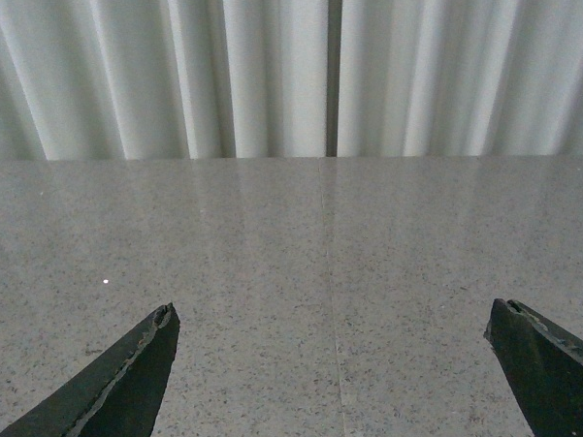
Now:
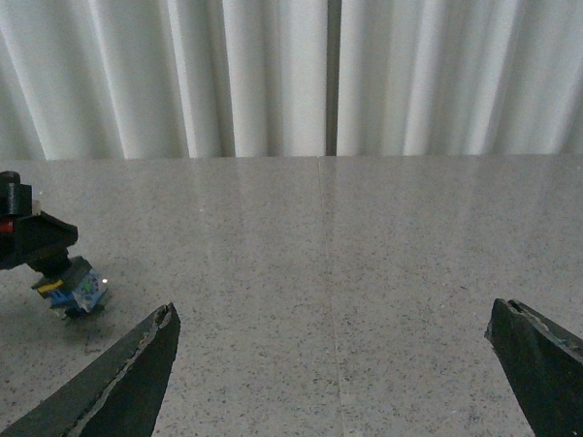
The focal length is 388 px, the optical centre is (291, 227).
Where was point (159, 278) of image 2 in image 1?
[160, 279]
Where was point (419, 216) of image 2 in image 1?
[419, 217]
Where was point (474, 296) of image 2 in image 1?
[474, 297]
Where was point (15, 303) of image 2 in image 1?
[16, 303]
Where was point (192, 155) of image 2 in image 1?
[193, 156]
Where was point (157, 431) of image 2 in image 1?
[158, 431]
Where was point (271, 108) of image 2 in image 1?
[271, 108]
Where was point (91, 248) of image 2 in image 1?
[92, 249]
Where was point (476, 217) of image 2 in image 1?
[476, 218]
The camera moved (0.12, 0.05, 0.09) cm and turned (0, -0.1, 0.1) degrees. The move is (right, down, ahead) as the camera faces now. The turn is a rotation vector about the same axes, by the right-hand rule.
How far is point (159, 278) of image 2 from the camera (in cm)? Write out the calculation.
Match in image 1: (160, 279)
Lens distortion: small
Without the rotation = (160, 279) rotated by (0, 0.1, -0.1) degrees = (161, 279)
Parallax in x = 161 − 159 = 2 px, too small to triangulate
Depth by eye ≈ 37.7 cm
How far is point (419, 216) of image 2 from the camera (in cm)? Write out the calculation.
Match in image 1: (419, 217)
Lens distortion: small
Without the rotation = (419, 217) rotated by (0, 0.1, -0.1) degrees = (420, 217)
Parallax in x = 420 − 419 = 1 px, too small to triangulate
Depth by eye ≈ 47.6 cm
